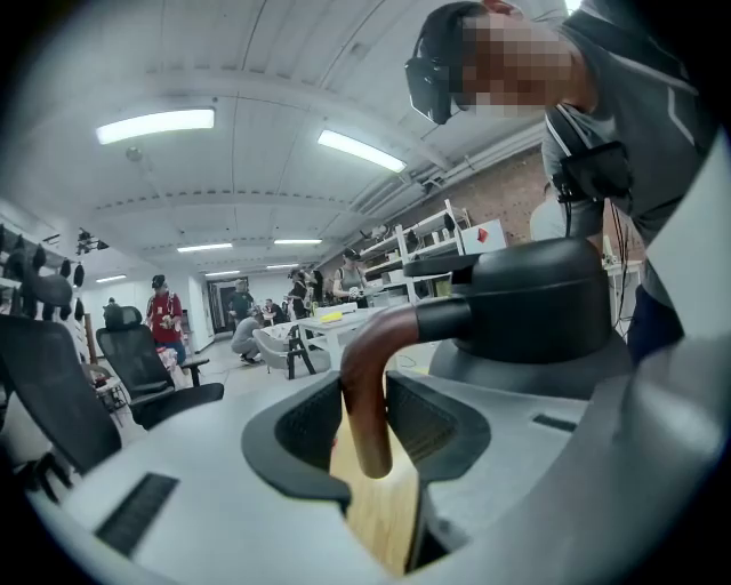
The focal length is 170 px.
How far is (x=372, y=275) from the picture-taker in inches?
161.51

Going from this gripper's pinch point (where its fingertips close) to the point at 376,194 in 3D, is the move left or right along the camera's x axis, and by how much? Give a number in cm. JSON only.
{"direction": "right", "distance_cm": 25.3}

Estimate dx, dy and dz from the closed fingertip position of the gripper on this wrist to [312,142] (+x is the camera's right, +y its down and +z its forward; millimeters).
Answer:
(-659, -1954, 1675)

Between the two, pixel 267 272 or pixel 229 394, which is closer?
pixel 229 394

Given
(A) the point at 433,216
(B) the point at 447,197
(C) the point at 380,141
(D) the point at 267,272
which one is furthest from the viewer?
(D) the point at 267,272

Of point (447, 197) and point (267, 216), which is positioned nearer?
point (447, 197)

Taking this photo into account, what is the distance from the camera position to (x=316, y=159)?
212.4 centimetres

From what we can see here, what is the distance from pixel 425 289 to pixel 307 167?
9.429 ft

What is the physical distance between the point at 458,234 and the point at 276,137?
8.817 feet

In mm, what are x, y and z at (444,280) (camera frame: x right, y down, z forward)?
(1411, -145, 2797)

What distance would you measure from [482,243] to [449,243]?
1.595 feet

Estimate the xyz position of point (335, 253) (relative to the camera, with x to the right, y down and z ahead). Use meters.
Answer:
(-0.845, -1.100, 5.171)

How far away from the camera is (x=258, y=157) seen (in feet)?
5.813

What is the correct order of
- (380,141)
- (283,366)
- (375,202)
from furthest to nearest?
(375,202), (380,141), (283,366)

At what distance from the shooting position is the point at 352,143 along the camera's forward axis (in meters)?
1.551

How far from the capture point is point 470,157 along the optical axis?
2.185 metres

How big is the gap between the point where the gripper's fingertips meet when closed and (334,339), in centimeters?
97.8

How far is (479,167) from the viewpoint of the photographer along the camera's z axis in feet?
6.545

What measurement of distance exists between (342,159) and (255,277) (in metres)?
4.109

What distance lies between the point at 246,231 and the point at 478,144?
16.778 ft

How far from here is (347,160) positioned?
2.270 meters

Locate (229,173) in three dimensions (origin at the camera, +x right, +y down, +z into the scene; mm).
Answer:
(-1939, -1683, 1840)

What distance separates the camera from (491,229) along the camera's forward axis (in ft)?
5.981

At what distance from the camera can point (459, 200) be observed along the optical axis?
2.600 metres

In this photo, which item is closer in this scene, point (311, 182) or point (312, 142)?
point (312, 142)

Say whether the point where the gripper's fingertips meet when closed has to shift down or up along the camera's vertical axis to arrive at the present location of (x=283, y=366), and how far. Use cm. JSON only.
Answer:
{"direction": "down", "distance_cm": 47.2}

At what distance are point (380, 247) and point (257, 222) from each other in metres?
2.879
